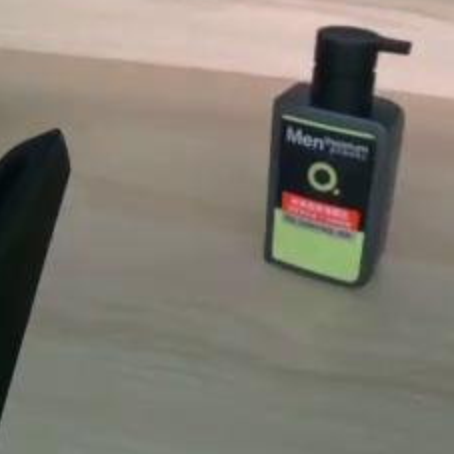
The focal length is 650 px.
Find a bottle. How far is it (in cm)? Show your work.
Location: (337, 125)
Edge pixels: (314, 276), (352, 29)
Size in the image = sqrt((352 - 314)**2 + (276 - 29)**2) = 250 px
True size ~ 14.1 cm
Distance = focal length * true size / size in the image = 650 * 14.1 / 250 = 36.7 cm
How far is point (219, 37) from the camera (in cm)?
63.9
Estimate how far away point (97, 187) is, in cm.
44.4
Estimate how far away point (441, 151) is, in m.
0.511
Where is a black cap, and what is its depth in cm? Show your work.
Location: (347, 55)
Edge pixels: (346, 112), (366, 30)
Size in the image = sqrt((366 - 346)**2 + (112 - 30)**2) = 84 px
True size ~ 4.3 cm
Distance = focal length * true size / size in the image = 650 * 4.3 / 84 = 33.3 cm
